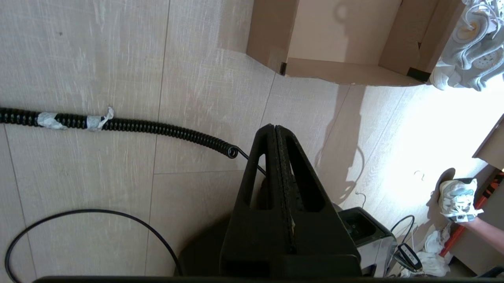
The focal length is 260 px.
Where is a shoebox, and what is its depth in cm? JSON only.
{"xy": [343, 41], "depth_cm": 51.2}
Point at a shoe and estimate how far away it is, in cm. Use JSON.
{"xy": [457, 190], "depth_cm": 100.8}
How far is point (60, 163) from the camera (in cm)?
42.4
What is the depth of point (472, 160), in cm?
107.2
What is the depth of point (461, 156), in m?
1.007
